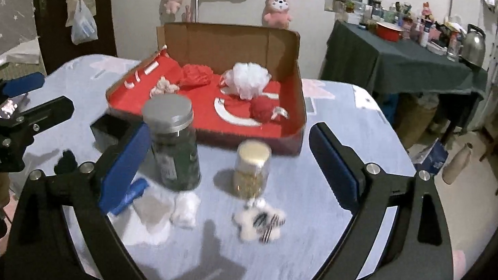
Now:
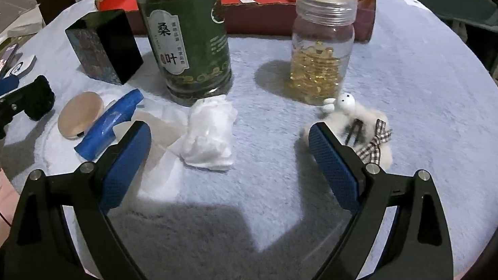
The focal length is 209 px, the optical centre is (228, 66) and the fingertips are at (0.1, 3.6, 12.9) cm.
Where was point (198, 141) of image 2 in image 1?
[180, 215]
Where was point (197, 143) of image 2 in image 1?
[179, 216]
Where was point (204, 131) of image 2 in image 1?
[183, 210]
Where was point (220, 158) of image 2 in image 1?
[190, 223]
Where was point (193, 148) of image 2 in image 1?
[177, 218]
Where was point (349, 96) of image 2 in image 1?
[261, 201]
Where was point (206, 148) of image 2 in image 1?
[184, 219]
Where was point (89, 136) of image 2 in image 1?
[117, 203]
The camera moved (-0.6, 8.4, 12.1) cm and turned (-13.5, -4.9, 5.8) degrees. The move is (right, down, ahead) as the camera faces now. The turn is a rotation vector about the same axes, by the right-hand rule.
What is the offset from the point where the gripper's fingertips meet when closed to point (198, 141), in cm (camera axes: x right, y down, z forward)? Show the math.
Match in image 1: (180, 215)
Lens distortion: too large to triangulate
Depth by eye ≈ 11.5 cm
Right of the camera ≈ -1.7 cm
Down from the camera ≈ 4.4 cm
From the fingertips = (right, down, depth) − fingertips = (-1.7, 4.4, 11.5) − (0.1, 3.6, 12.9) = (-1.8, 0.8, -1.4) cm
If I closed now, would that point be between the fingertips? yes
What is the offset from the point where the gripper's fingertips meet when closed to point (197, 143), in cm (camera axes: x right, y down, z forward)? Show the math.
Match in image 1: (179, 216)
Lens distortion: too large to triangulate
Depth by eye ≈ 11.5 cm
Right of the camera ≈ -1.8 cm
Down from the camera ≈ 4.4 cm
From the fingertips = (right, down, depth) − fingertips = (-1.8, 4.4, 11.5) − (0.1, 3.6, 12.9) = (-1.9, 0.8, -1.4) cm
If I closed now, would that point be between the fingertips? yes
